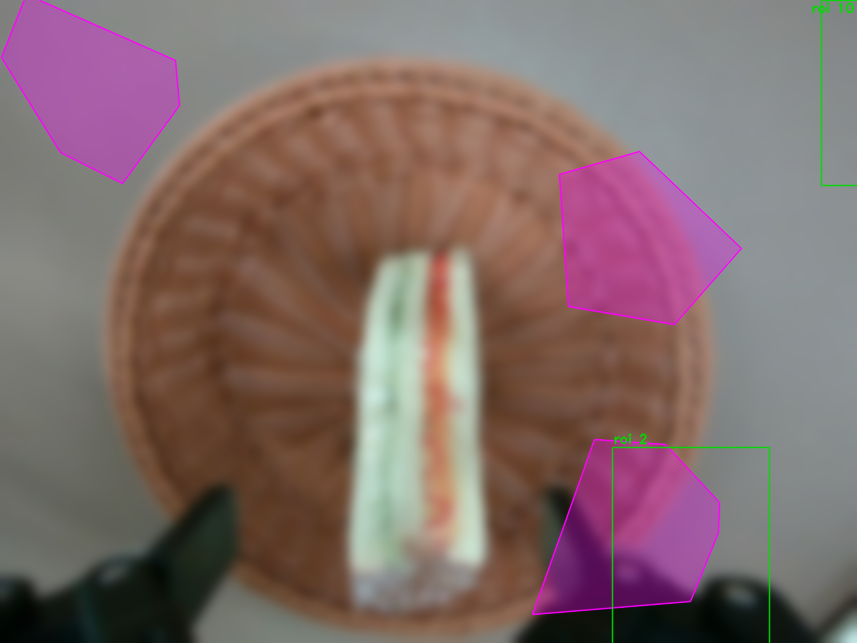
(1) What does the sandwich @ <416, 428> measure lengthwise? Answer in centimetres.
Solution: 15.9
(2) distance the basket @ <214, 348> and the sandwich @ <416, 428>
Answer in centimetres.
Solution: 15.6
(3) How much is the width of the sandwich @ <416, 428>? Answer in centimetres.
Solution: 4.8
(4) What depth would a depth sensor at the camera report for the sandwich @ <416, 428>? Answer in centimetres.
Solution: 20.3
